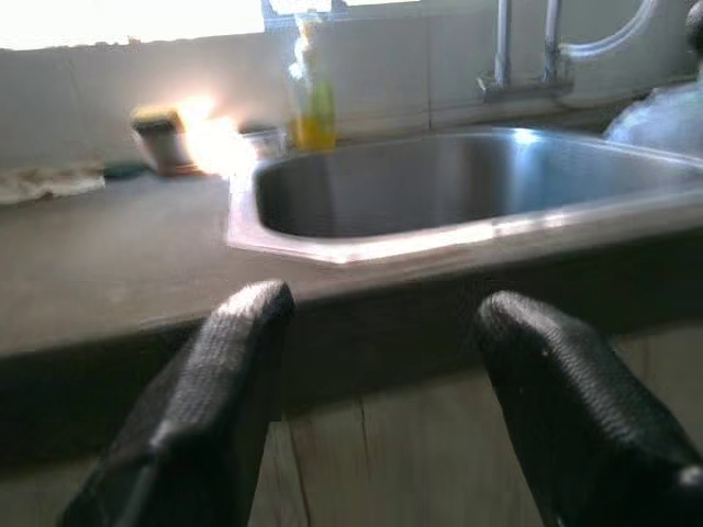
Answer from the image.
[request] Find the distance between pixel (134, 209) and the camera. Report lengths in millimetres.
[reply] 489 mm from the camera.
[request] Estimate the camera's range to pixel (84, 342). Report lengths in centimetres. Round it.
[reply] 23 cm from the camera.
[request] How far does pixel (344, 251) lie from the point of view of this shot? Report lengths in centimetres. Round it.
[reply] It's roughly 31 cm from the lens.
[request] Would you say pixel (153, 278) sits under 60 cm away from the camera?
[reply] yes
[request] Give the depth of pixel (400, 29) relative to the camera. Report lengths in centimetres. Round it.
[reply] Depth: 76 cm.
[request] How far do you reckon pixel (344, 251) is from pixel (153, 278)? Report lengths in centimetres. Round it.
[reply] About 13 cm, straight-line.
